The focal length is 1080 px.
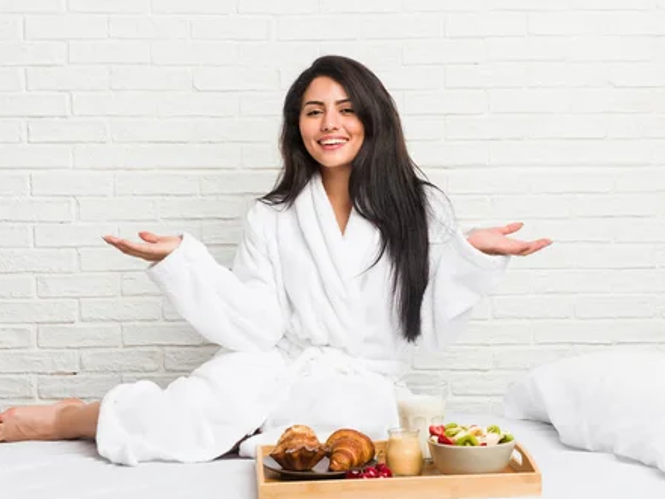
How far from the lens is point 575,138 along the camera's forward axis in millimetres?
3228

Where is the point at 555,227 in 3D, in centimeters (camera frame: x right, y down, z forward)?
(67, -7, 325)

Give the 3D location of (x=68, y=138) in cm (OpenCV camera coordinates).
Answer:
(-78, -33, 325)

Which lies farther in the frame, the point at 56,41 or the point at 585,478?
the point at 56,41

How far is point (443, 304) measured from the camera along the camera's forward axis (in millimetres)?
2743

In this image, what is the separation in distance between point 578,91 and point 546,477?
1494 mm

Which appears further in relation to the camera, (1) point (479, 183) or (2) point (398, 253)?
(1) point (479, 183)

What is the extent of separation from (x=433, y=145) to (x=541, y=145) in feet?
1.07

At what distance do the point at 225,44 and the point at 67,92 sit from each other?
19.4 inches

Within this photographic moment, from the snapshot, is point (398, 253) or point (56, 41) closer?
point (398, 253)

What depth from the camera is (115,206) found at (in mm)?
3263

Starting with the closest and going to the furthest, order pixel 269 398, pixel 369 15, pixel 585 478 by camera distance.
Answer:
pixel 585 478
pixel 269 398
pixel 369 15

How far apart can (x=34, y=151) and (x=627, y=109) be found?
5.83 ft

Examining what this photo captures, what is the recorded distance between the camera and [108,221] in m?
3.27

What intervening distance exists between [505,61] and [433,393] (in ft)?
3.36

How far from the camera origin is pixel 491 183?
324cm

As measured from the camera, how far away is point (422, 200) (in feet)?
9.25

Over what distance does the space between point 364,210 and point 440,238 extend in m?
0.21

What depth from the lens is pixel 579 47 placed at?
10.5ft

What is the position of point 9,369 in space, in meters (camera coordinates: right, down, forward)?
(-0.97, 0.36, 3.31)

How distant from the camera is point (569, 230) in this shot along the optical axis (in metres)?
3.25

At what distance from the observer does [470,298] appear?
2.73 metres

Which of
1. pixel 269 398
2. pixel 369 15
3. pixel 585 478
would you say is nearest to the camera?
pixel 585 478
